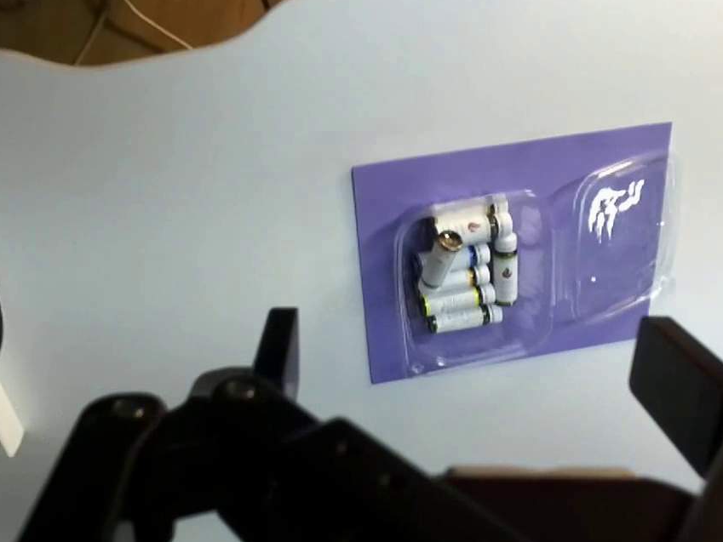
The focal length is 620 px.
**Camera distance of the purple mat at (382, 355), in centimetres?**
68.5

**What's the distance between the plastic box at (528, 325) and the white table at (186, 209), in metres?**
0.388

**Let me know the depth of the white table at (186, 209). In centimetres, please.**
57.6

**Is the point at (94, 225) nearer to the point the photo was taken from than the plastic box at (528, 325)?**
Yes.

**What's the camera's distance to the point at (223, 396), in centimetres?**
11.3

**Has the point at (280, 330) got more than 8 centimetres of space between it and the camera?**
Yes.

